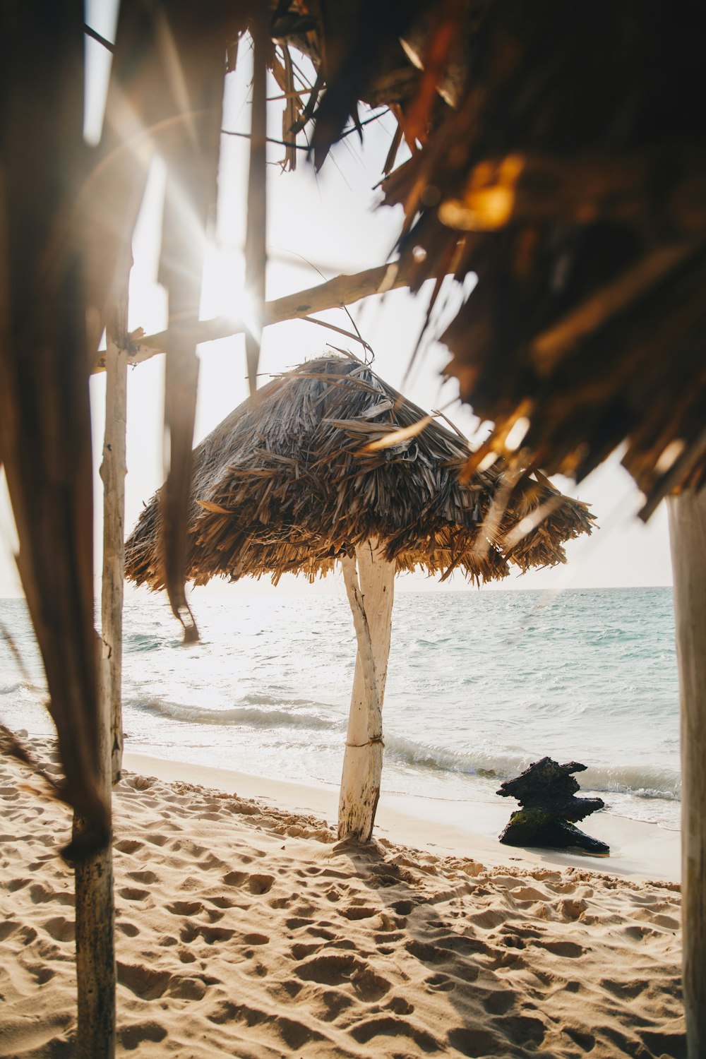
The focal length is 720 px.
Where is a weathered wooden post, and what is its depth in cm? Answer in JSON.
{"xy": [112, 525], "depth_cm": 343.3}
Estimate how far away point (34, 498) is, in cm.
94.8
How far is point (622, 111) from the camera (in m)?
1.00
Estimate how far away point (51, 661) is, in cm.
97.9
